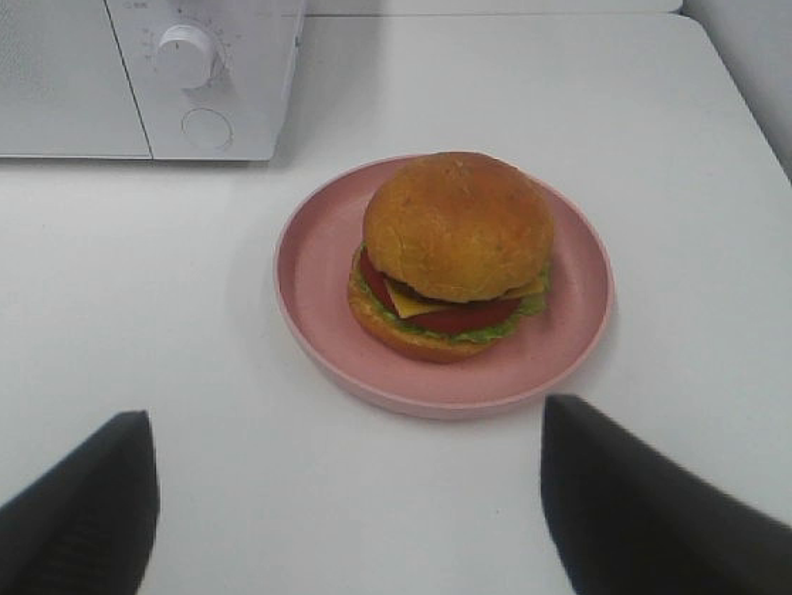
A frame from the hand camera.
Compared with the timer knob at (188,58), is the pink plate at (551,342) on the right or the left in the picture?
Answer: right
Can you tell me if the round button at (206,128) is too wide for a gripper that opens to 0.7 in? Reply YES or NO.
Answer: YES
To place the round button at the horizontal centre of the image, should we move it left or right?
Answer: right
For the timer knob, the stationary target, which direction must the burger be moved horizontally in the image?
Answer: left
